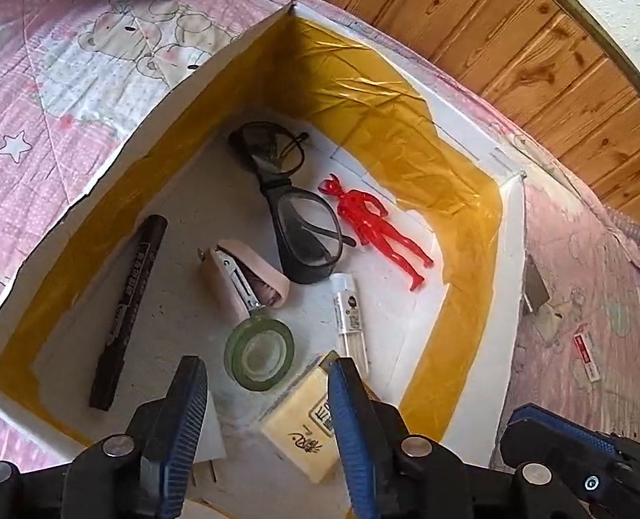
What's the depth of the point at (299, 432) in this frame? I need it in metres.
0.239

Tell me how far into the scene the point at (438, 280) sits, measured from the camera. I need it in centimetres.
35.0

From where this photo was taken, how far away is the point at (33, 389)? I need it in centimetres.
17.9

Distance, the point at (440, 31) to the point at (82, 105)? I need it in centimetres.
44.6

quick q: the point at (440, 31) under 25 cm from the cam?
No.

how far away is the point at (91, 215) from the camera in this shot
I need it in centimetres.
17.3

